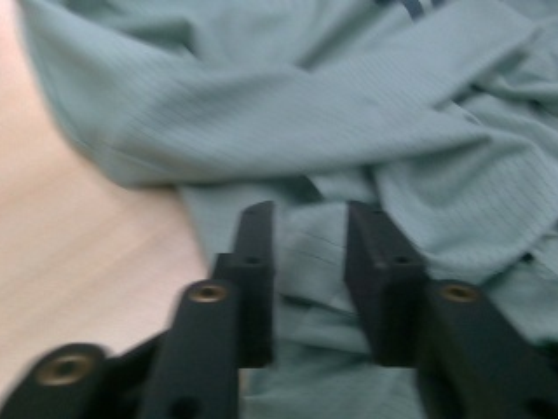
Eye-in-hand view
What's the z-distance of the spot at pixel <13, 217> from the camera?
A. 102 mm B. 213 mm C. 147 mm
C. 147 mm
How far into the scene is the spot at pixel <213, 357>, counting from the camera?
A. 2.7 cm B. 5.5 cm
B. 5.5 cm
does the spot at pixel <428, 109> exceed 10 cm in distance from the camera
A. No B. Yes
B. Yes
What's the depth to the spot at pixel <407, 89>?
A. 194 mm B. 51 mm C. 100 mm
A. 194 mm
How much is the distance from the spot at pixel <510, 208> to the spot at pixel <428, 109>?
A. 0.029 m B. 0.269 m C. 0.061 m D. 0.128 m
C. 0.061 m
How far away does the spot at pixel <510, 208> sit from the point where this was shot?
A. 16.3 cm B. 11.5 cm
A. 16.3 cm
